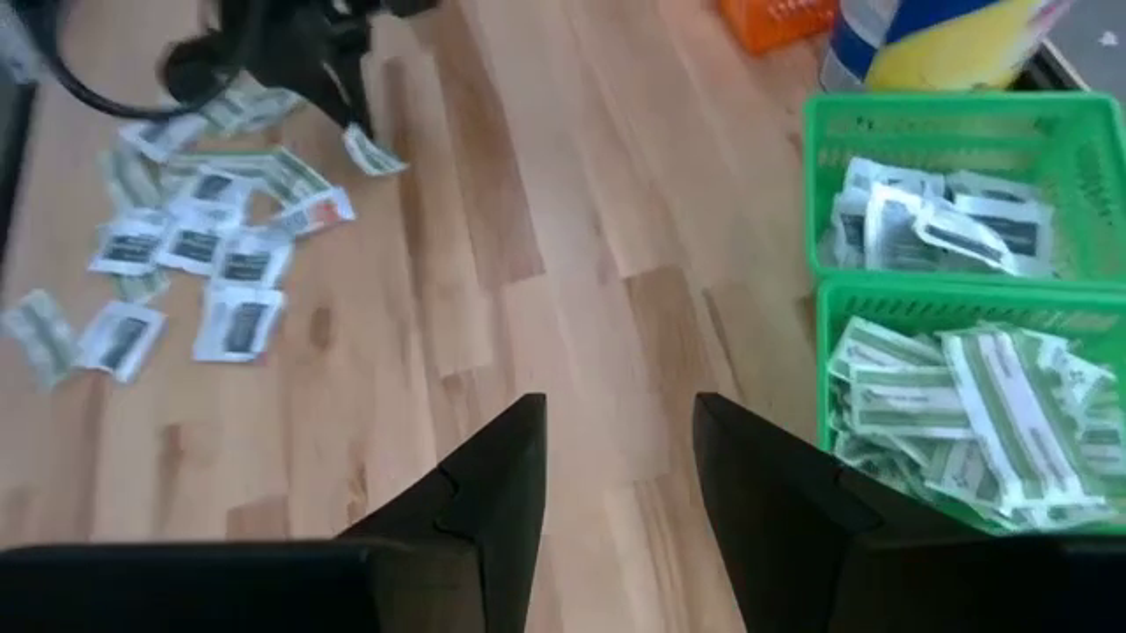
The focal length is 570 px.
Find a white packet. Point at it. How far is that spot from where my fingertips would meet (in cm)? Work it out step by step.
Where the fingertips would meet: pixel (628, 412), depth ≈ 10.9 cm
White packet: pixel (127, 326), depth ≈ 39.4 cm
Ahead = object depth - fingertip depth = 39.4 - 10.9 = 28.5 cm
Right of the fingertips ≈ -32.2 cm
Down from the fingertips ≈ -1.1 cm
Straight-line distance = √(ahead² + right² + down²) = √(28.5² + (-32.2)² + (-1.1)²) = 43.0 cm
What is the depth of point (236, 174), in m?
0.433
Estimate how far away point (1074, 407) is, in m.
0.240
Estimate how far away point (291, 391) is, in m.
0.359
